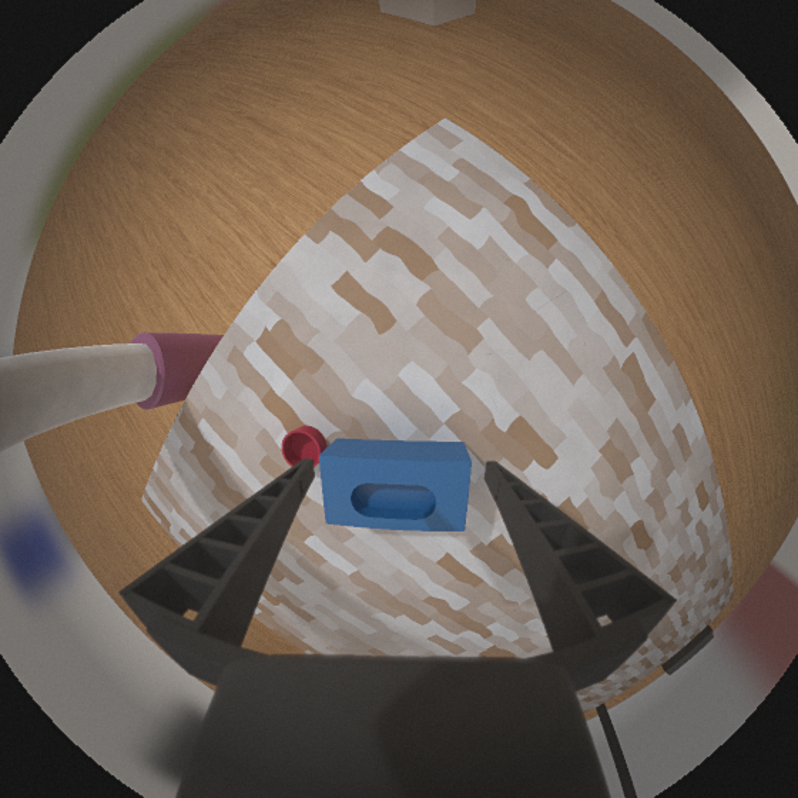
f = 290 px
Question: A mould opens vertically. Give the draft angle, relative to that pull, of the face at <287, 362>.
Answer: 90 degrees

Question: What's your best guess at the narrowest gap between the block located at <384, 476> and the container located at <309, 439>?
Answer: 0.4in

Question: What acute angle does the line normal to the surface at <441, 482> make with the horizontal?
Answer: 90 degrees

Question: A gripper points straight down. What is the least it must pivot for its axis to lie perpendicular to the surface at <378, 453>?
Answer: 88 degrees

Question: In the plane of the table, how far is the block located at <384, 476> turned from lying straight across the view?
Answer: 0 degrees

